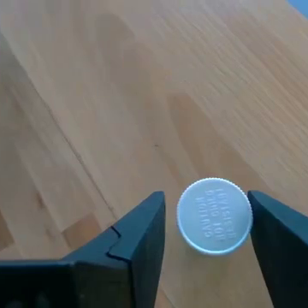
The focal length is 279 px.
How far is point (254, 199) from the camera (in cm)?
9.8
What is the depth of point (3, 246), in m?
0.289
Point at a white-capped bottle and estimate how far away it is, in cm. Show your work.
Location: (213, 215)
Endpoints: (214, 178), (214, 254)
Size in the image = 254 - 178 = 76 px
Physical size: about 2.6 cm
Depth = focal length * physical size / size in the image = 279 * 2.6 / 76 = 9.5 cm
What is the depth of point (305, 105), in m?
0.183
